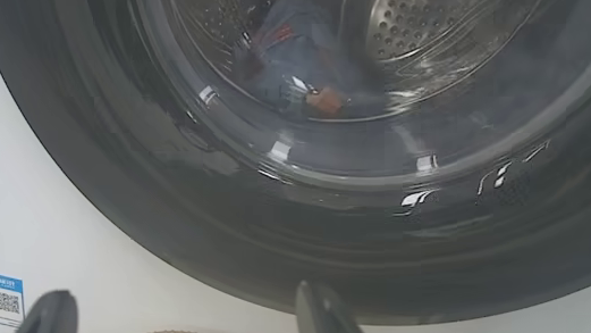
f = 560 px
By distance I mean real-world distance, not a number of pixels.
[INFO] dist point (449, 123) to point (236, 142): 15.6 cm.
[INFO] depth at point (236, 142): 42.4 cm.
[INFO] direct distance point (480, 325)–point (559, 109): 21.1 cm.
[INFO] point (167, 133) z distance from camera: 38.7 cm.
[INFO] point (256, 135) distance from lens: 43.4 cm.
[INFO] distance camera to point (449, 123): 43.3 cm.
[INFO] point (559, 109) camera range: 39.2 cm.
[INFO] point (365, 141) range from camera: 45.0 cm.
